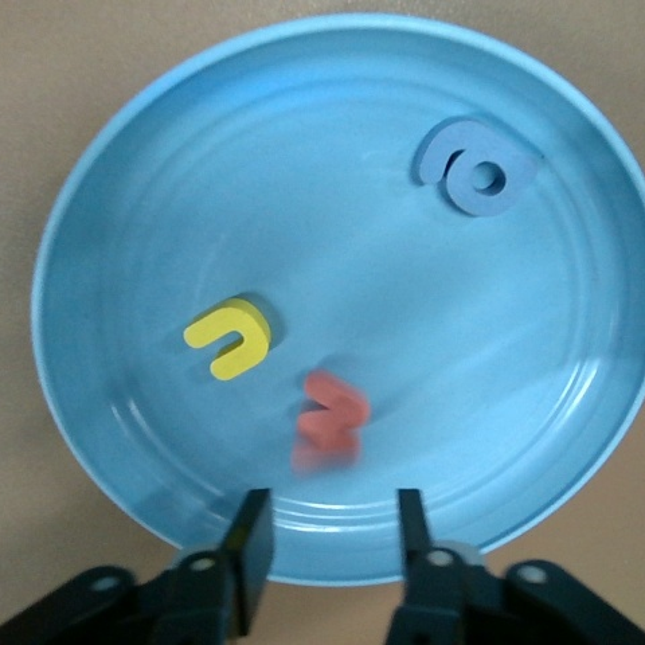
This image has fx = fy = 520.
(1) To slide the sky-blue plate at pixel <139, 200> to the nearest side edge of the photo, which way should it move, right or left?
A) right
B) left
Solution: B) left
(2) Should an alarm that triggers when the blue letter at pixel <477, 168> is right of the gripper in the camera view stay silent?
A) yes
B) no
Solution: B) no
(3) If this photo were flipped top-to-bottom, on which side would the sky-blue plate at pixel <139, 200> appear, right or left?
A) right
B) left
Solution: B) left
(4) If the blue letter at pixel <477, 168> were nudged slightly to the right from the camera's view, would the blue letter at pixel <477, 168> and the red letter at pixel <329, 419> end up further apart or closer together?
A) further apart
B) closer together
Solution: A) further apart
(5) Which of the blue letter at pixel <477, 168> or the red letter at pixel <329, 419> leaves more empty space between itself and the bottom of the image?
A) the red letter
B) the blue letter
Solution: B) the blue letter
